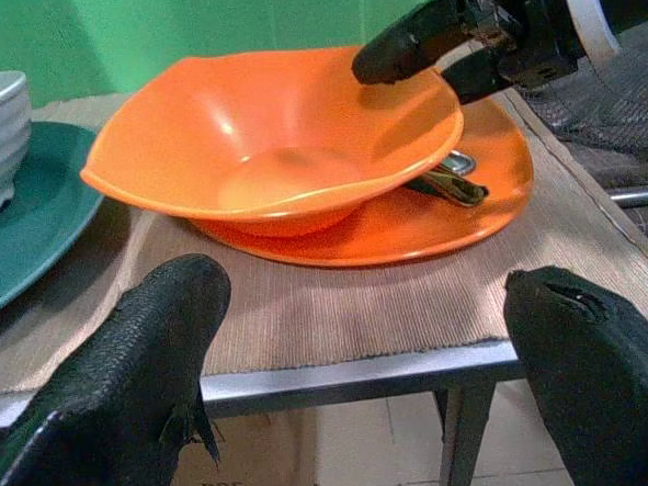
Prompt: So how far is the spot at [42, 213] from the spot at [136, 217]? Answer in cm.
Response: 5.7 centimeters

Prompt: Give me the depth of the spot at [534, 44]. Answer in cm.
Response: 18.0 centimeters

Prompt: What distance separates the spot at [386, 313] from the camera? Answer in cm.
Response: 19.5 centimeters

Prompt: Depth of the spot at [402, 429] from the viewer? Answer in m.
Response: 0.798 meters

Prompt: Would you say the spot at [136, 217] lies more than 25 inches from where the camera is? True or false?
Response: false

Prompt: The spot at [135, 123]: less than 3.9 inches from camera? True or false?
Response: false

